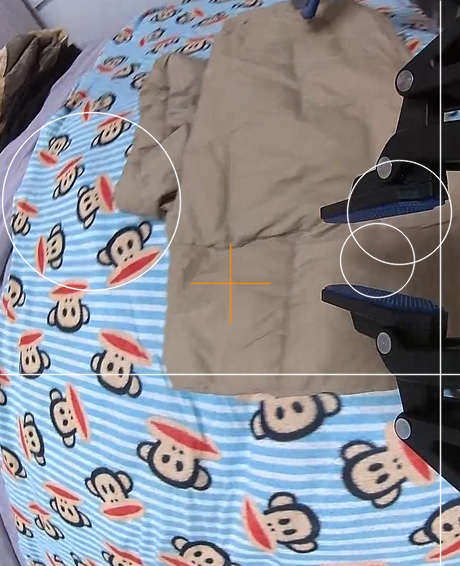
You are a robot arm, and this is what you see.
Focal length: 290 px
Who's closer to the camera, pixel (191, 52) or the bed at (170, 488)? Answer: bed at (170, 488)
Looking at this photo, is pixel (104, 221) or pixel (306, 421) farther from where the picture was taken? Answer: pixel (104, 221)
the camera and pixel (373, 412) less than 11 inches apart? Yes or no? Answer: yes
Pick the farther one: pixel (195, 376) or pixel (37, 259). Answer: pixel (37, 259)
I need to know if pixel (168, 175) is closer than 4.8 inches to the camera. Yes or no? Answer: no
